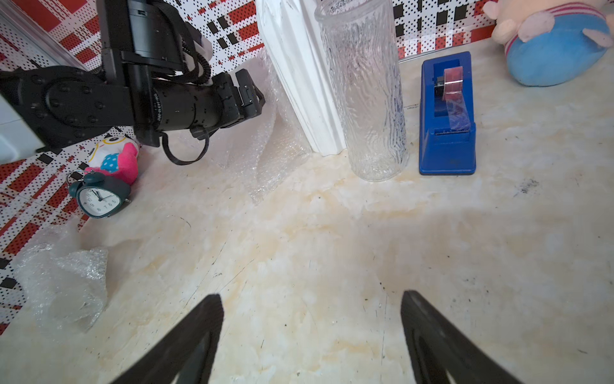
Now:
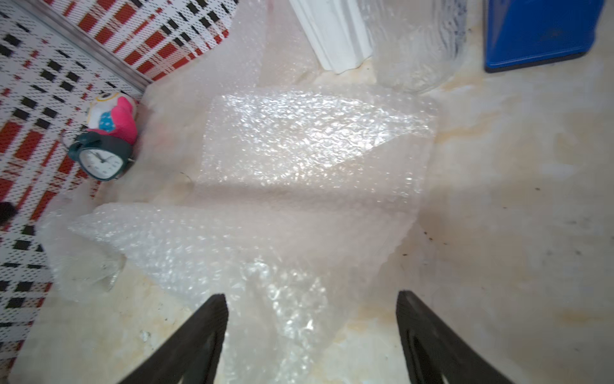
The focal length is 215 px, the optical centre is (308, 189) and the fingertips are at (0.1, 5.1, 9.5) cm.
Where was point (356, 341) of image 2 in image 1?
[328, 368]
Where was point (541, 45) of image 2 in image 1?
[448, 165]
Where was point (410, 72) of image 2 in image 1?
[372, 166]
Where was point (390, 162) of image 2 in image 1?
[357, 228]
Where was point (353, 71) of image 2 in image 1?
[335, 156]
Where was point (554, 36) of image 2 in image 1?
[454, 162]
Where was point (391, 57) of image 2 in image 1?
[360, 153]
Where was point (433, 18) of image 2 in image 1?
[387, 133]
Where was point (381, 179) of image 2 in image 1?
[350, 240]
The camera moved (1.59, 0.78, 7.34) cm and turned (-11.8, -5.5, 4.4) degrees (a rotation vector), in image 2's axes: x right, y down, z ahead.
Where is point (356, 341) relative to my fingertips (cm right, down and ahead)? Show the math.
Match in image 1: (328, 368)
Lens distortion: small, but non-square pixels can throw off triangulation
Depth by eye ≈ 16.6 cm
Right of the camera ≈ 3.7 cm
Down from the camera ≈ 11.0 cm
From the fingertips = (right, down, depth) - fingertips = (3.7, 11.0, 16.6) - (0.1, 5.1, 9.5) = (3.6, 5.9, 7.1) cm
If I closed now, would that point be between the fingertips? no
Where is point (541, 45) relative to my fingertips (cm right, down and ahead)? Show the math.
Match in image 1: (448, 165)
Lens distortion: small
With the camera's turn undone = (448, 165) rotated by (11.8, 5.5, -4.4) degrees = (484, 102)
Shift in x = 484 - 541 = -57 px
Pixels from centre = 484 - 308 = 176 px
Depth = (focal length · move right - pixels from centre · move ahead) / shift = (215 · 1.59 - 176 · 7.34) / (-57) = (341.85 - 1291.84) / (-57) = -949.99 / (-57) = 16.7 cm
Right of the camera ≈ 18.2 cm
Down from the camera ≈ -10.5 cm
From the fingertips = (right, down, depth) - fingertips = (18.2, -10.5, 16.7) - (0.1, 5.1, 9.5) = (18.1, -15.6, 7.2) cm
If I closed now, would that point be between the fingertips? no
